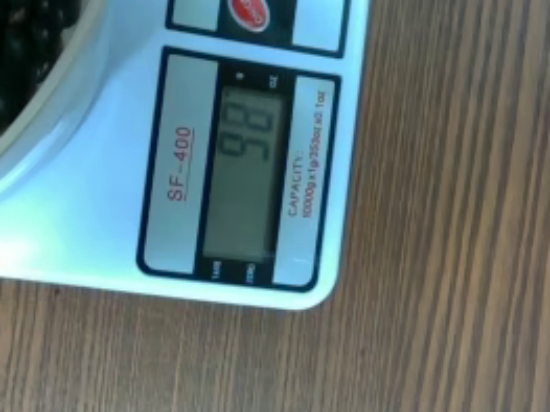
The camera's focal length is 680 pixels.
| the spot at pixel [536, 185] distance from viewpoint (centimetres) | 23.2 |
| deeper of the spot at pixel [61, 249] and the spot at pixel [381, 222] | spot at pixel [381, 222] |
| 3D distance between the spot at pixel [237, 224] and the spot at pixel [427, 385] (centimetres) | 8.5 |
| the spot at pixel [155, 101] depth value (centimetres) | 20.1 |
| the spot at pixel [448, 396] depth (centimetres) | 22.5 |
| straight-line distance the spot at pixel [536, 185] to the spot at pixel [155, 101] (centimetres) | 12.9 |
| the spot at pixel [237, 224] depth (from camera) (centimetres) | 20.4 |
